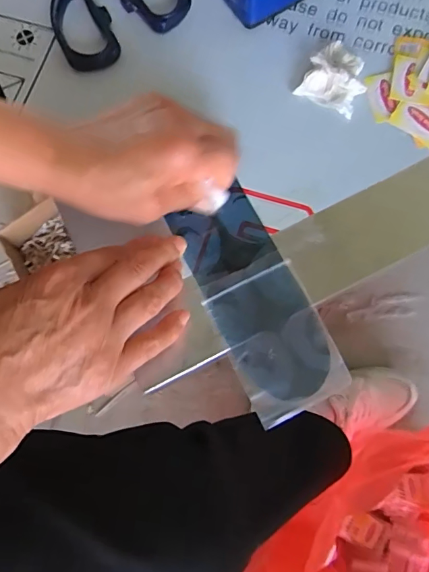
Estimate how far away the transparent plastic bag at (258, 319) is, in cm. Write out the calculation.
Opposite edges: (187, 211), (293, 417)
True size ≈ 15.9 cm
Size in the image = √((293 − 187)² + (417 − 211)²) = 232 px
Focal length ≈ 450 px
Distance = focal length × true size / size in the image = 450 × 15.9 / 232 = 30.8 cm
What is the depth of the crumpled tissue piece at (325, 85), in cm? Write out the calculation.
Opposite edges: (344, 45), (314, 103)
True size ≈ 4.9 cm
Size in the image = √((344 − 314)² + (103 − 45)²) = 65 px
Distance = focal length × true size / size in the image = 450 × 4.9 / 65 = 33.9 cm
